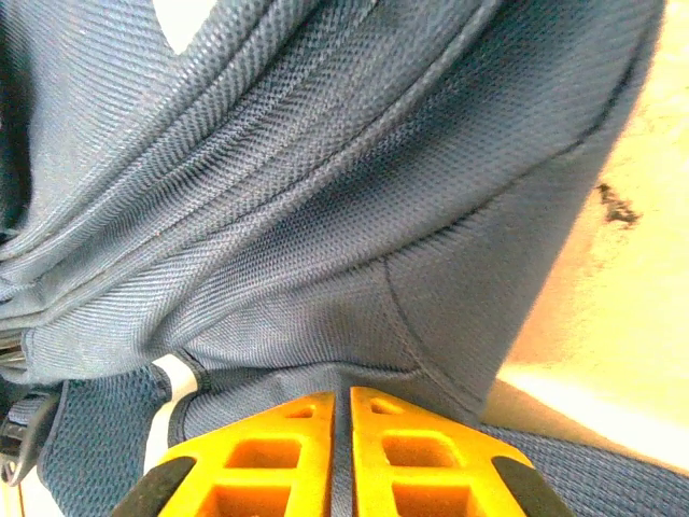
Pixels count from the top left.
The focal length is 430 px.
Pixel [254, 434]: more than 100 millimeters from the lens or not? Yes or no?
No.
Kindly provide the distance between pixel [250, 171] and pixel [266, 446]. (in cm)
4.9 centimeters.
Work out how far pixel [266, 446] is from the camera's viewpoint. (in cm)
7.2 centimeters.
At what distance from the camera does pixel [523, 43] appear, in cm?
7.3 centimeters.
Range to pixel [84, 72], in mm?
87 millimeters.
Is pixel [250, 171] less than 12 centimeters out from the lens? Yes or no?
Yes.
